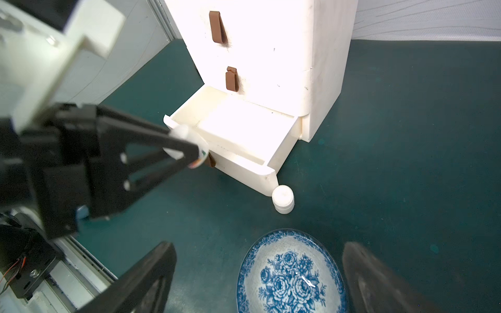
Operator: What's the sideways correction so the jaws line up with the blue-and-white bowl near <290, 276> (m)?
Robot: Right by 0.047m.
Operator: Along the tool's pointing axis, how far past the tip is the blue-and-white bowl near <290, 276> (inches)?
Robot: Approximately 3.0in.
